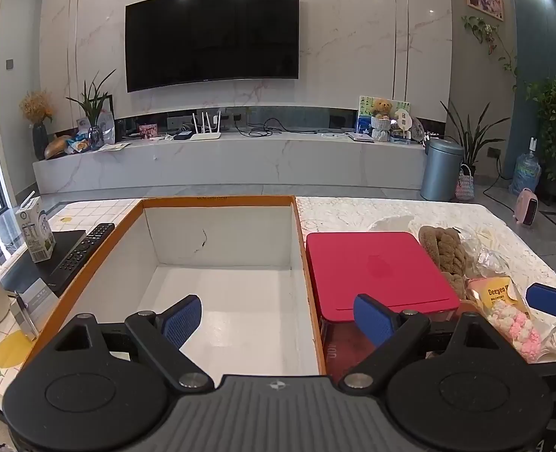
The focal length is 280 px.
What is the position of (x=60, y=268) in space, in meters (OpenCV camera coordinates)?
(-0.379, 0.071, 0.377)

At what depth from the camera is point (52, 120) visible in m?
1.82

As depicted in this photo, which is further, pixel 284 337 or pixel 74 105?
pixel 74 105

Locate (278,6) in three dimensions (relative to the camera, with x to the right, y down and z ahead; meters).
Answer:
(0.008, -1.422, 1.414)

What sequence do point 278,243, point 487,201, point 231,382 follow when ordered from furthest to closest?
point 487,201, point 278,243, point 231,382

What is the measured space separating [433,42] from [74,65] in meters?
2.89

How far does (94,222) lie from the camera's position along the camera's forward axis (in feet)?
1.78

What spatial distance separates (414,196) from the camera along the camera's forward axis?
5.778 ft

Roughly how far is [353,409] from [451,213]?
69.0 cm

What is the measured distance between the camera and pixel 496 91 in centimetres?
166.4

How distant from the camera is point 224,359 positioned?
0.899 feet

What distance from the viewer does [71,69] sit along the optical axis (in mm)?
1620

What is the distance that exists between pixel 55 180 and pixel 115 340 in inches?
102.91

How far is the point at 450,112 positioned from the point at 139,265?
234.1 cm

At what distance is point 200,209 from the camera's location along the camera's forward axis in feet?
1.22

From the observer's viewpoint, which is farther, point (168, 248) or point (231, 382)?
point (168, 248)

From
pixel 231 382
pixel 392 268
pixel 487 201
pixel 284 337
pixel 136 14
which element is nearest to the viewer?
pixel 231 382

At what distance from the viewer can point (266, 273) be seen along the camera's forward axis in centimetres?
40.1

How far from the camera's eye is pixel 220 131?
1.91m

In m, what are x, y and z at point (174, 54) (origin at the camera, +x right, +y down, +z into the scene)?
(-0.704, -1.180, 1.571)

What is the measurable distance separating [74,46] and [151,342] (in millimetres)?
2699

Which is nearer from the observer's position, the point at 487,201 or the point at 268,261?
the point at 268,261

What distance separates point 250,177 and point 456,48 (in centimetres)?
195.4
